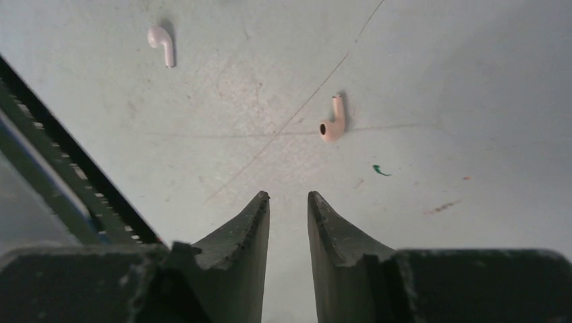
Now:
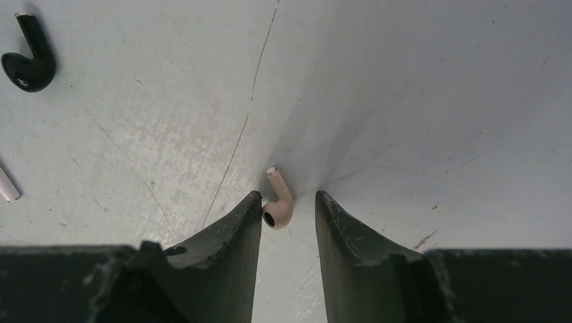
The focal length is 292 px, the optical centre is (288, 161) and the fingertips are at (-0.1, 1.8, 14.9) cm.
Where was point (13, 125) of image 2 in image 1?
[193, 14]
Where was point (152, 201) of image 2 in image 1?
[254, 98]
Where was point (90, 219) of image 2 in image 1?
[207, 98]
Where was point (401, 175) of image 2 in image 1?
[447, 140]
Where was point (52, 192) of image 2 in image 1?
[193, 70]
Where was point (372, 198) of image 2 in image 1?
[415, 152]
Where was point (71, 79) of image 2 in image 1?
out of view
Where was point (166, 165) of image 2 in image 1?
[276, 74]
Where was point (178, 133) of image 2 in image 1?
[294, 52]
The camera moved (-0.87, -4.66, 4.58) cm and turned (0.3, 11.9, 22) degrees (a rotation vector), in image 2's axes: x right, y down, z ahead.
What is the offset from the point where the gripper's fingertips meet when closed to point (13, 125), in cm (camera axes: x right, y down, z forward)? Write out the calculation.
Match in image 1: (193, 14)
Lens distortion: small
Without the rotation = (193, 14) rotated by (-0.3, -11.9, -22) degrees = (66, 63)
Parallax in y = 63 - 125 = -62 px
Pixels from centre = 63 - 161 = -98 px
Depth = (focal length * move down - pixels from centre * move ahead) / parallax = (292 * (-4.66) - (-98) * 4.58) / (-62) = (-1360.72 - (-448.84)) / (-62) = -911.88 / (-62) = 14.7 cm
Right of the camera ≈ -14.0 cm
Down from the camera ≈ -1.9 cm
From the fingertips = (right, down, depth) - fingertips = (-14.0, -1.9, 14.7) - (-0.1, 1.8, 14.9) = (-13.9, -3.7, -0.2) cm
Would closing now pinch that exact spot? no
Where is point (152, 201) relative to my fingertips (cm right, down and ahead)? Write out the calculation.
Match in image 1: (254, 98)
Lens distortion: small
Without the rotation = (254, 98) rotated by (-0.3, -11.9, -22) degrees = (169, 126)
Parallax in y = 126 - 201 = -75 px
Pixels from centre = 126 - 161 = -35 px
Depth = (focal length * move down - pixels from centre * move ahead) / parallax = (292 * (-4.66) - (-35) * 4.58) / (-75) = (-1360.72 - (-160.3)) / (-75) = -1200.42 / (-75) = 16.0 cm
Right of the camera = (x - centre x) * depth / focal length = (152 - 288) * 16.0 / 292 = -7.5 cm
Down from the camera = (y - centre y) * depth / focal length = (201 - 161) * 16.0 / 292 = 2.2 cm
From the fingertips = (right, down, depth) - fingertips = (-7.5, 2.2, 16.0) - (-0.1, 1.8, 14.9) = (-7.4, 0.4, 1.1) cm
Would closing now pinch that exact spot? no
